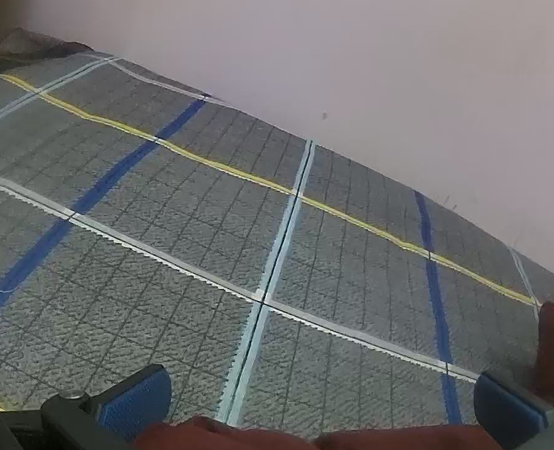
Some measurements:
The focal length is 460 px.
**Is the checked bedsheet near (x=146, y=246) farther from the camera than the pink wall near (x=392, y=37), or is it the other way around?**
pink wall

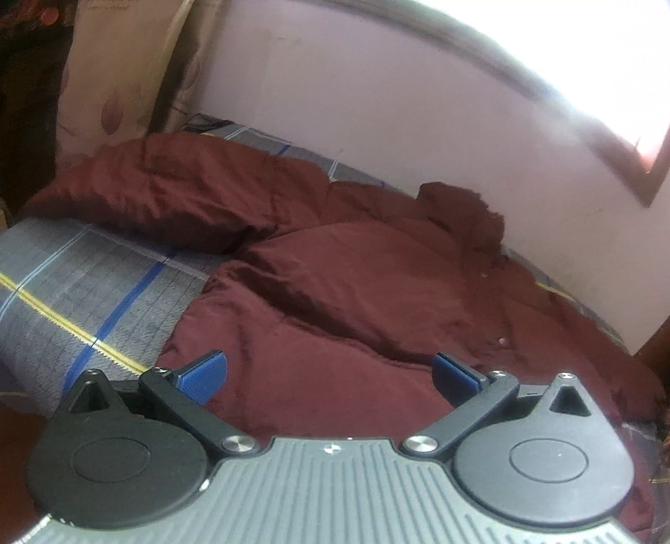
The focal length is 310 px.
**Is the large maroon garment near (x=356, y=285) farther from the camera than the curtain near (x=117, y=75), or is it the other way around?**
curtain

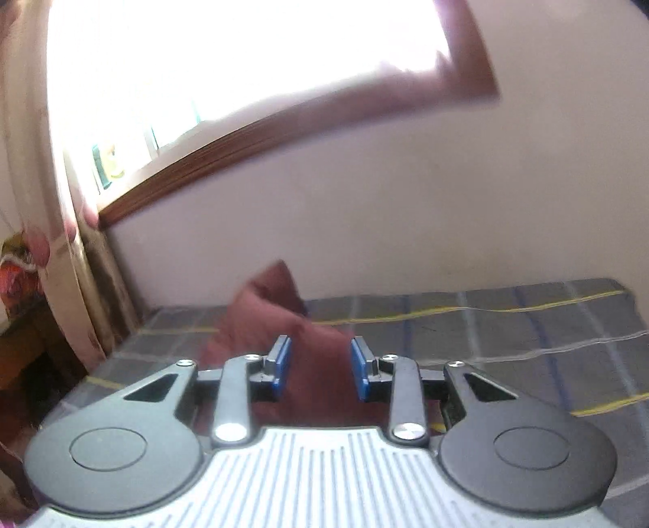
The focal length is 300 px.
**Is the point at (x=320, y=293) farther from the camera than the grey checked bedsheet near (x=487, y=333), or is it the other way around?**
point at (x=320, y=293)

